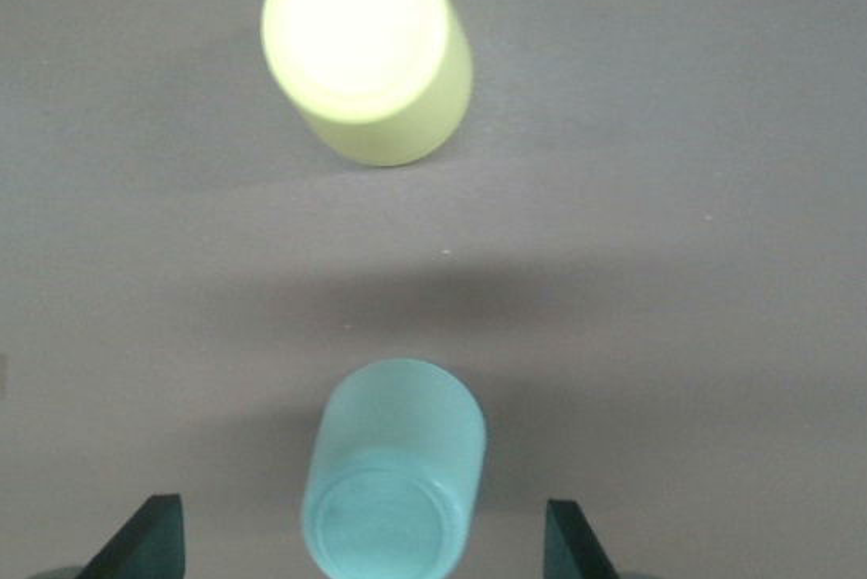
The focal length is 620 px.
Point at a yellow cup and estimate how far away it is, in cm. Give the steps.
Position in the image: (362, 32)
Opposite edges: (282, 90), (450, 6)
Span in the image = √((450 - 282)² + (90 - 6)²) = 188 px
Actual span ≈ 5.7 cm
Distance = focal length · actual span / span in the image = 620 · 5.7 / 188 = 18.8 cm
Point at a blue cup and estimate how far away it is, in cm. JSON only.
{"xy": [394, 477], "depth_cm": 19.9}
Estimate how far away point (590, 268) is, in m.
0.270
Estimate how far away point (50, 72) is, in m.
0.272
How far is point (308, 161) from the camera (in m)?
0.271
